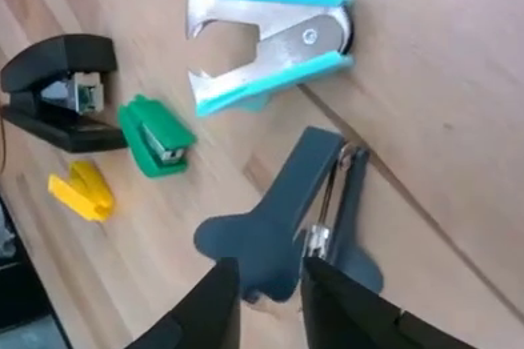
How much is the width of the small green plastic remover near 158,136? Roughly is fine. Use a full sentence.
Width-wise, the small green plastic remover near 158,136 comes in at 27 mm.
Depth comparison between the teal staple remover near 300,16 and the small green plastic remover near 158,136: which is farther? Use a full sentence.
Seen from the camera, of the teal staple remover near 300,16 and the small green plastic remover near 158,136 the further one is the small green plastic remover.
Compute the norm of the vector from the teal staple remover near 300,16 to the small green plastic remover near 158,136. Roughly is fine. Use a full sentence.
The actual distance between the teal staple remover near 300,16 and the small green plastic remover near 158,136 is close to 88 mm.
